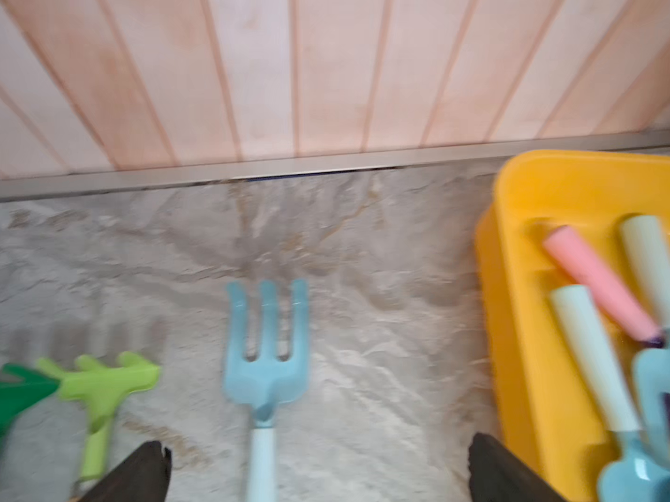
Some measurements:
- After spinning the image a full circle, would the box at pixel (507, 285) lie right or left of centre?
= right
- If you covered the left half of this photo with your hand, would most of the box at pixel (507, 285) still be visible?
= yes
